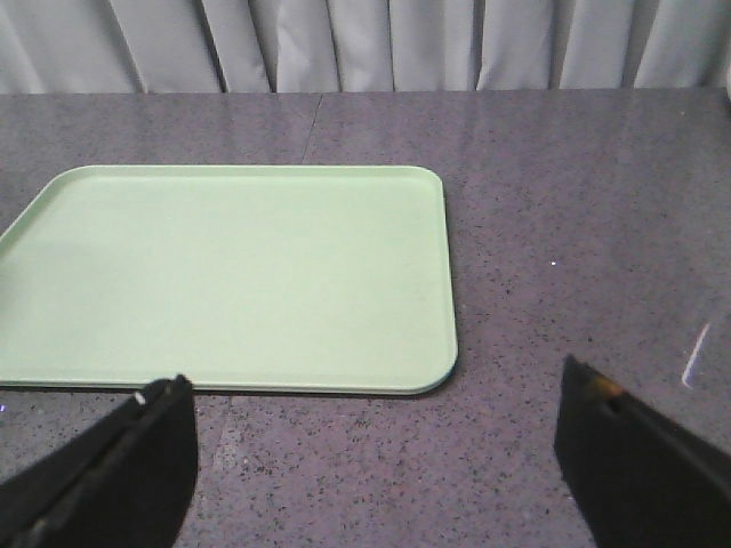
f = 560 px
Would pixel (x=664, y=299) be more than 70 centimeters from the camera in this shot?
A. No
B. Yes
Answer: A
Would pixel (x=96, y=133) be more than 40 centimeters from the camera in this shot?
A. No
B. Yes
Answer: B
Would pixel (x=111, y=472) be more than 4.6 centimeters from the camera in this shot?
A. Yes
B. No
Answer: A
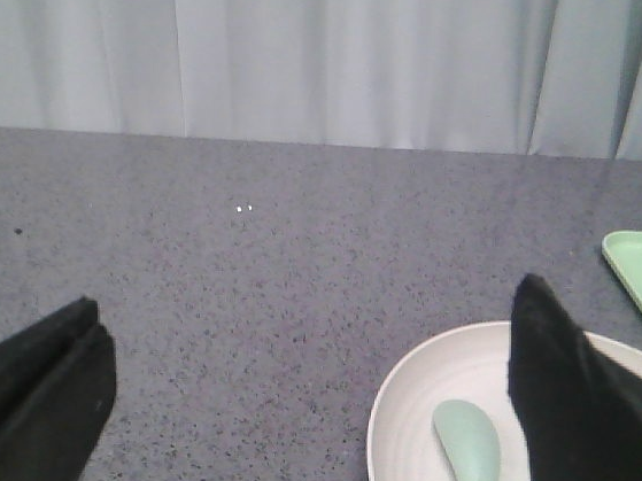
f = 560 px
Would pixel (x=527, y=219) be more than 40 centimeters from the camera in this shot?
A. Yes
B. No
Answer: A
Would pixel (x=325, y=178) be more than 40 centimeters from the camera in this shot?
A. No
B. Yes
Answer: B
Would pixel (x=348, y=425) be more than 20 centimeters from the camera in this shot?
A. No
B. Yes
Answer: B
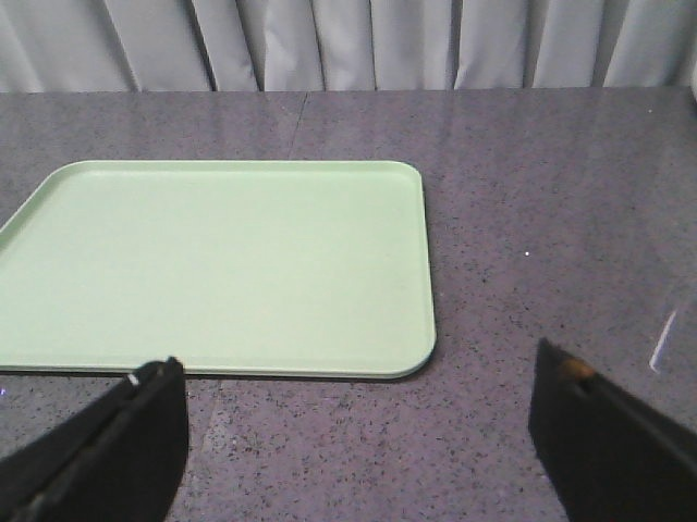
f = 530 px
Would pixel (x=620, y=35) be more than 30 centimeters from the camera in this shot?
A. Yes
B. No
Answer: A
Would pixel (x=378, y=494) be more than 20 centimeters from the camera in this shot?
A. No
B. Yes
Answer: B
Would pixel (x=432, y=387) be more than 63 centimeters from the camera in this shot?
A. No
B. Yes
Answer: A
